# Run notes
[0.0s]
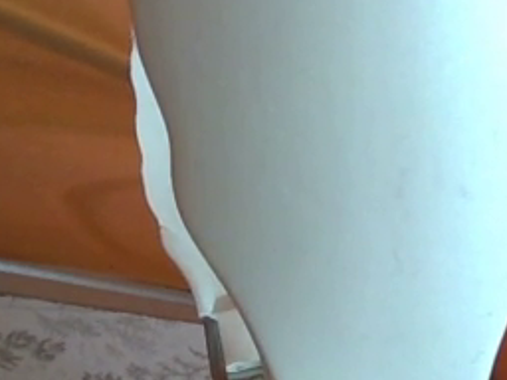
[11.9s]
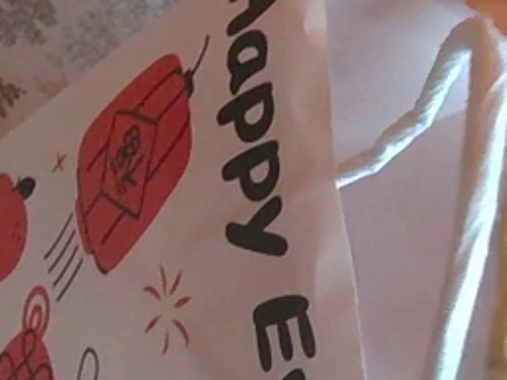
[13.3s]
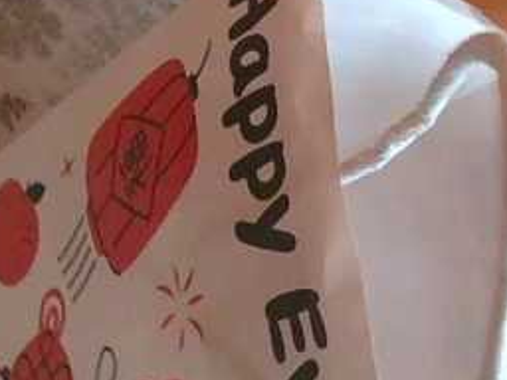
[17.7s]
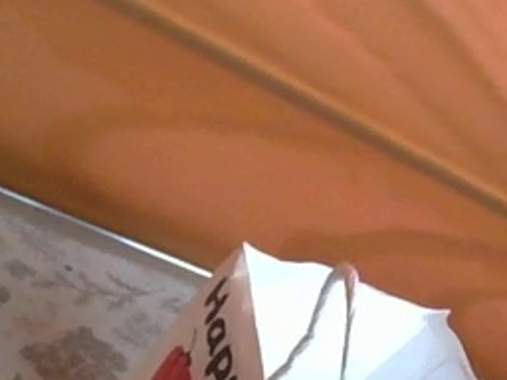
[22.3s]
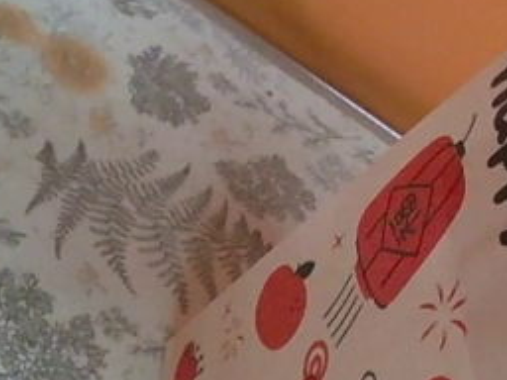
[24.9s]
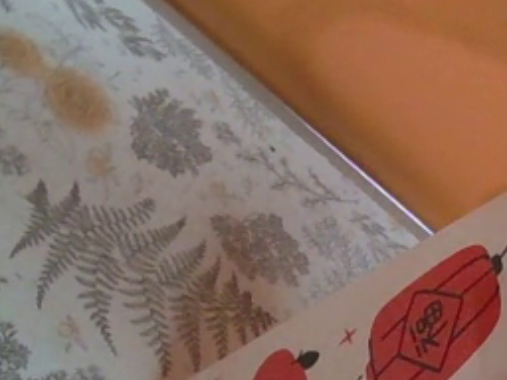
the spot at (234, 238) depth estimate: 48 cm.
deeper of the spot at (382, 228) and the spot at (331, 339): The spot at (382, 228).
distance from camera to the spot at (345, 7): 55 cm.
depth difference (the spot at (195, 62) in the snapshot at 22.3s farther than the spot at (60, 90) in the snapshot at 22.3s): 7 cm.
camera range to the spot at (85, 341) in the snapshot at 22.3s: 39 cm.
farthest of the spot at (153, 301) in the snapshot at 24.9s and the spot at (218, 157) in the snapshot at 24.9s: The spot at (218, 157) in the snapshot at 24.9s.
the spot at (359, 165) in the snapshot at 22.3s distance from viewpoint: 57 cm.
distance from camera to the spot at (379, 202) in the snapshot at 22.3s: 27 cm.
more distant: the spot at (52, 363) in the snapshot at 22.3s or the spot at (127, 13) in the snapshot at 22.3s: The spot at (127, 13) in the snapshot at 22.3s.
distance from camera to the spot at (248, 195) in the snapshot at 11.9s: 16 cm.
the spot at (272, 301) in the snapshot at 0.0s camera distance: 7 cm.
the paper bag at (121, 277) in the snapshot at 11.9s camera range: 20 cm.
